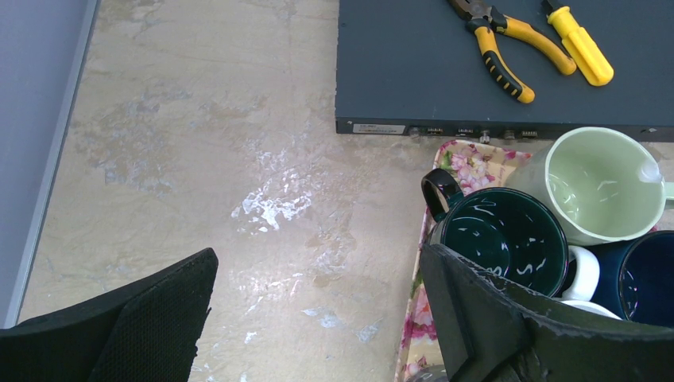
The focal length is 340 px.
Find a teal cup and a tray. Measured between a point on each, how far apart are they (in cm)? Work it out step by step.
Teal cup: at (497, 226), depth: about 29.8 cm
Tray: at (481, 165), depth: about 34.2 cm
Gap across the image: about 5.7 cm
Depth gap = 34.2 - 29.8 = 4.4 cm
Distance = sqrt(gap across the image^2 + depth gap^2) = sqrt(5.7^2 + 4.4^2) = 7.2 cm
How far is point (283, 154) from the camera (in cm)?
35.0
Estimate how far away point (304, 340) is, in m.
0.309
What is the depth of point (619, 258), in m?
0.237
